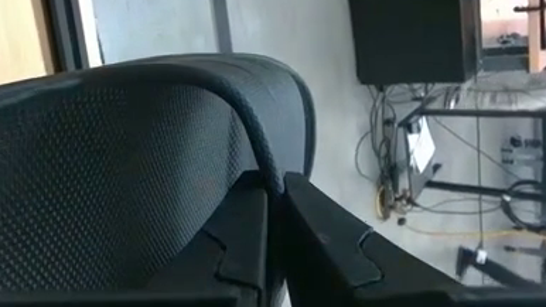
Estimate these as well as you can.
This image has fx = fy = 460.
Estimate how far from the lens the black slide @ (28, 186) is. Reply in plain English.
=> In this image, the depth of the black slide @ (28, 186) is roughly 103 mm.
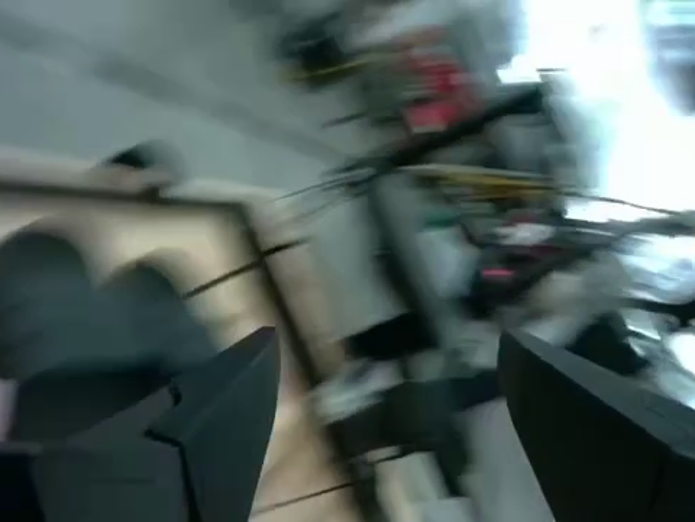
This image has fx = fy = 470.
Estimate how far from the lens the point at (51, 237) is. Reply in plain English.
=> In this image, the depth of the point at (51, 237) is roughly 346 mm.
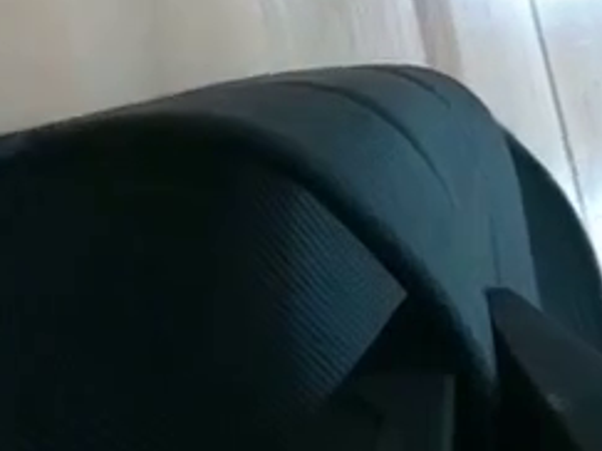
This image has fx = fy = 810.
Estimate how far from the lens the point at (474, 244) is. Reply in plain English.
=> In this image, the depth of the point at (474, 244) is roughly 111 mm.
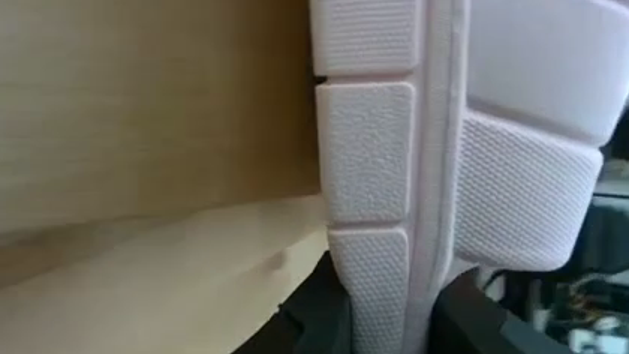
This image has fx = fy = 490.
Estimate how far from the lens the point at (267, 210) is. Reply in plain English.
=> In this image, the depth of the point at (267, 210) is roughly 245 mm.
